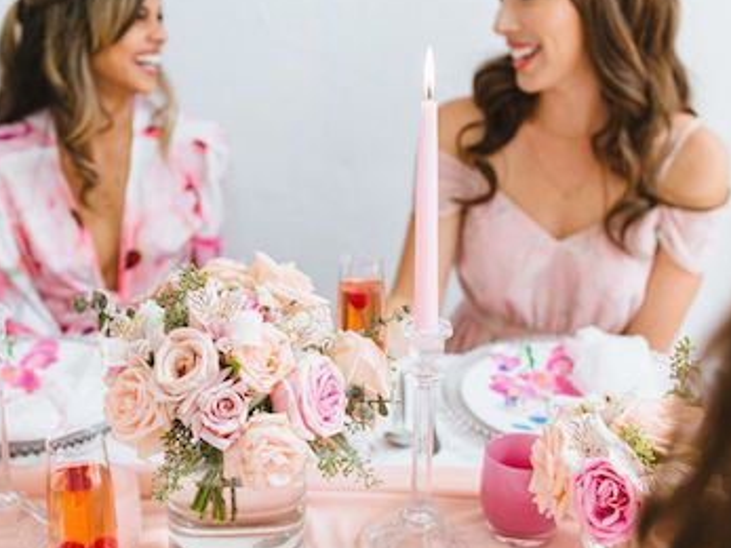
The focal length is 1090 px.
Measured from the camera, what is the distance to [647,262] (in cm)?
212

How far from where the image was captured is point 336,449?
1095 millimetres

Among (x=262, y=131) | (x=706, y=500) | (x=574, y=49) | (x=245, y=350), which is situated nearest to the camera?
(x=706, y=500)

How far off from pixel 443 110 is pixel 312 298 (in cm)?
119

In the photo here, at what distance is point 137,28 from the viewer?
2.10m

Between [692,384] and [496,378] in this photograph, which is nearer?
[692,384]

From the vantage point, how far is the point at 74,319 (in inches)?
84.7

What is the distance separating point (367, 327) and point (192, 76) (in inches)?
49.2

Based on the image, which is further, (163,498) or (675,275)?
(675,275)

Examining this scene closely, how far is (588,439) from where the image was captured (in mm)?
1119

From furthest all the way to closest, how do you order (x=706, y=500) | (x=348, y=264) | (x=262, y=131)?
1. (x=262, y=131)
2. (x=348, y=264)
3. (x=706, y=500)

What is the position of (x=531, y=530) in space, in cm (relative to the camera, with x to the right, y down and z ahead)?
(18, 28, 122)

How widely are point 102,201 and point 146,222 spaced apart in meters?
0.11

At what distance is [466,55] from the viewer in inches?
98.9

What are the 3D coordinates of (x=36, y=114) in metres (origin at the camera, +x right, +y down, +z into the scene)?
(-0.69, -0.33, 2.22)

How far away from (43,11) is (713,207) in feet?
4.41

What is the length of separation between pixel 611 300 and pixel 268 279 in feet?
3.66

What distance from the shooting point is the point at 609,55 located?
6.64 feet

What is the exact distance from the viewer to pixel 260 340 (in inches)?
40.6

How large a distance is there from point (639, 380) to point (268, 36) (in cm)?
132

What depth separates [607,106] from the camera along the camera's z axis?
82.8 inches

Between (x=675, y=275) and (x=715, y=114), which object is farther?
(x=715, y=114)

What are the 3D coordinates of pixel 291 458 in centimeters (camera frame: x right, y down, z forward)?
(-7, 17, 103)
